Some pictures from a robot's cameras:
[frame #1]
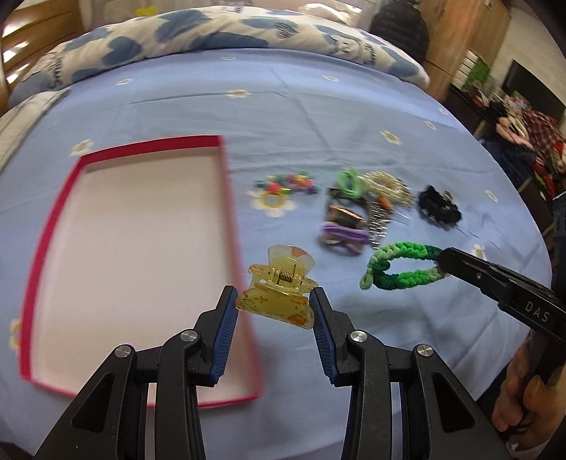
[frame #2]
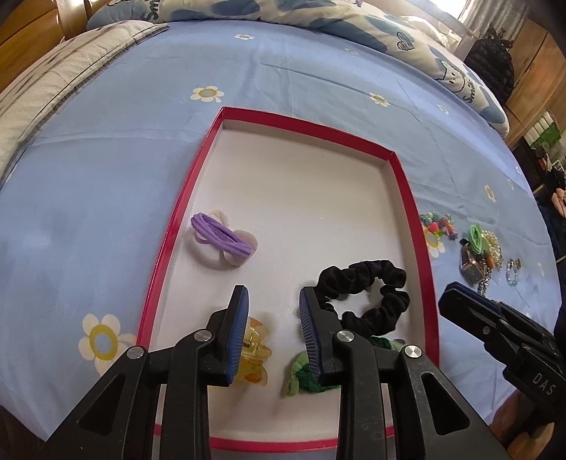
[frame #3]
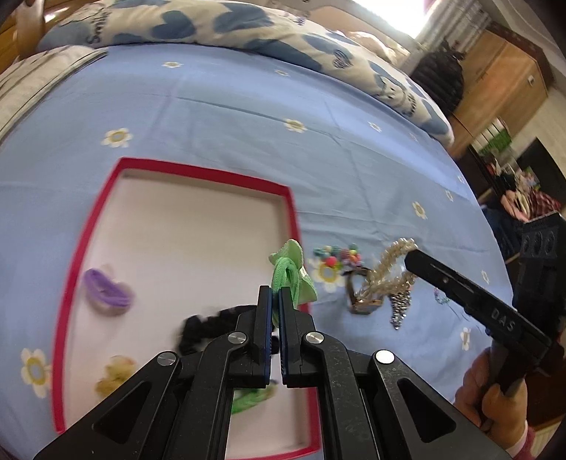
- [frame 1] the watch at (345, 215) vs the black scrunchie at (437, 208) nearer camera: watch
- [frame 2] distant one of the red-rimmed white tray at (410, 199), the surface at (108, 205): red-rimmed white tray at (410, 199)
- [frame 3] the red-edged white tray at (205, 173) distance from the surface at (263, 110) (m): 0.23
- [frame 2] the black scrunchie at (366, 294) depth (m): 0.18
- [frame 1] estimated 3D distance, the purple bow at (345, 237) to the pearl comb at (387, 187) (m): 0.14
